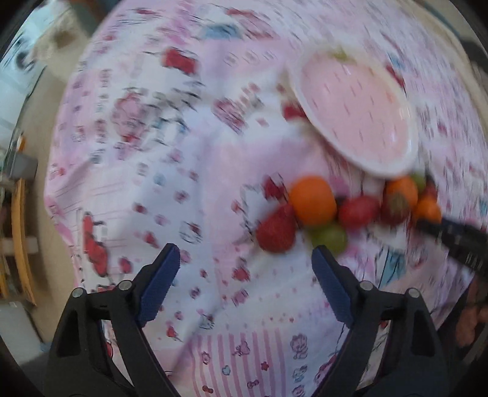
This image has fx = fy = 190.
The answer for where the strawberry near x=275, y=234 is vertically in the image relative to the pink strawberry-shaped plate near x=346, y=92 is down.
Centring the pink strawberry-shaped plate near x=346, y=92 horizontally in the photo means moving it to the left.
